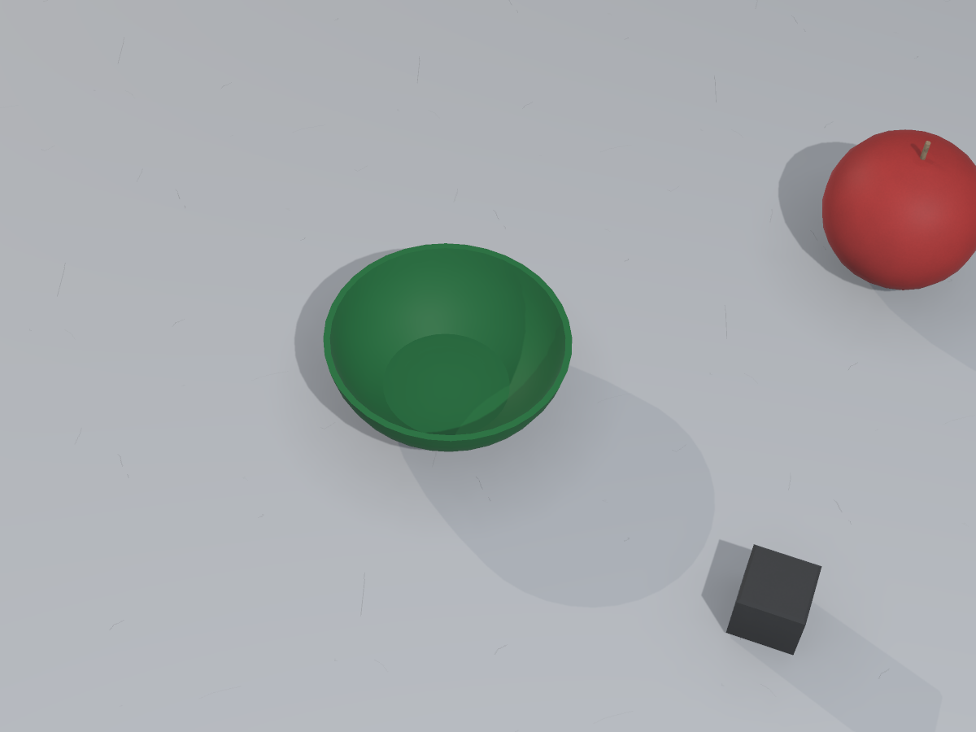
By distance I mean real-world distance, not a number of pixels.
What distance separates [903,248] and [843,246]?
0.101ft

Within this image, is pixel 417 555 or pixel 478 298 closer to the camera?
pixel 417 555

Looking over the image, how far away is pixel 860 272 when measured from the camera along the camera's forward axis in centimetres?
80.9

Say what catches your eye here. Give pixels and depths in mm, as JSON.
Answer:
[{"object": "block", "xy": [773, 599], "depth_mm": 692}]

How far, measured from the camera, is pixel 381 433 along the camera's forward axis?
740 mm

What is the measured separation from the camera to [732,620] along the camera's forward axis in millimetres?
704

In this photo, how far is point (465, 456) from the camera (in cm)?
76.3

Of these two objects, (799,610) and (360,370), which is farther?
(360,370)

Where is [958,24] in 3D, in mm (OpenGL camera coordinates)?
(266, 193, -952)

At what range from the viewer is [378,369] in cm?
78.2

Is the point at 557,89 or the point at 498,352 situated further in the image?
the point at 557,89

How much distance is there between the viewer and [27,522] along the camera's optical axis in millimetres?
733

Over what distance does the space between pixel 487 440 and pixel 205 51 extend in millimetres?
315

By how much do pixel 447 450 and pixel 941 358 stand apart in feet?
0.822

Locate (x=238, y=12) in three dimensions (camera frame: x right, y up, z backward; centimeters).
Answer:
(-13.8, 19.6, -93.3)

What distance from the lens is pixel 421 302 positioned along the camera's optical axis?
2.612 ft

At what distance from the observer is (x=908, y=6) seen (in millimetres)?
959

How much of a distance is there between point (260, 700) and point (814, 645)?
23.4 cm
